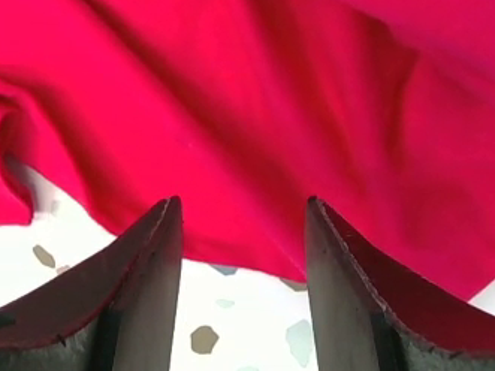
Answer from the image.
Prompt: how far do I still have to push forward to be even with the red cloth at (106, 14)
Response: 4 inches

Prompt: Tell me which way, left or right, the TCP should go for the red cloth at (106, 14).
Response: Left

